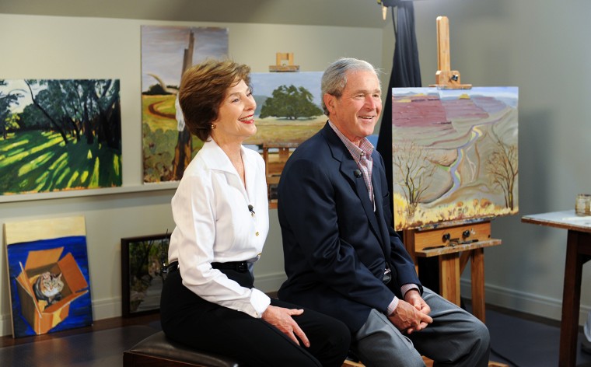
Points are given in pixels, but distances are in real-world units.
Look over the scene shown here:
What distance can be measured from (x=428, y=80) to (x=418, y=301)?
268cm

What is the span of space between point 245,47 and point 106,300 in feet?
5.83

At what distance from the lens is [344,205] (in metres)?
2.52

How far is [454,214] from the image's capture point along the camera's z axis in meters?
3.57

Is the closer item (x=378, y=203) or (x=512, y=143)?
(x=378, y=203)

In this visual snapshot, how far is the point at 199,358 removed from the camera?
6.96 ft

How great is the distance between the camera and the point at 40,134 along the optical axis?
161 inches

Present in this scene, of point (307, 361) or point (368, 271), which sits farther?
point (368, 271)

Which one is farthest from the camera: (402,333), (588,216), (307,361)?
(588,216)

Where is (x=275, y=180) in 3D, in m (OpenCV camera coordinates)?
(-0.10, -0.02, 3.87)

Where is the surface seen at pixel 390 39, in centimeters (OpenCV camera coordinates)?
(66, -101, 521)

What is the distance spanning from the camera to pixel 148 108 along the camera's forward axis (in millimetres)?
4406

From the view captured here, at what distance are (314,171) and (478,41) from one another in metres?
2.56

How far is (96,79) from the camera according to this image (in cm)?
423

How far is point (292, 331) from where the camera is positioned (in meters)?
2.15

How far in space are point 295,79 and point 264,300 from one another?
6.45ft

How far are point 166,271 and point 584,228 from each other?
6.38 feet

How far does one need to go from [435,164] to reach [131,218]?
1901 millimetres

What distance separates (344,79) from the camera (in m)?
2.62

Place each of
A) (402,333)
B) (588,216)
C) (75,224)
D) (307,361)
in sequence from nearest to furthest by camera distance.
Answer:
(307,361)
(402,333)
(588,216)
(75,224)

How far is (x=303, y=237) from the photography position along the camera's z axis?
2.45 m

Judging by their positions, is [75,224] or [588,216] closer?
[588,216]

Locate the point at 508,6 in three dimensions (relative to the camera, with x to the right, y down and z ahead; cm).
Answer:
(127, -106, 446)
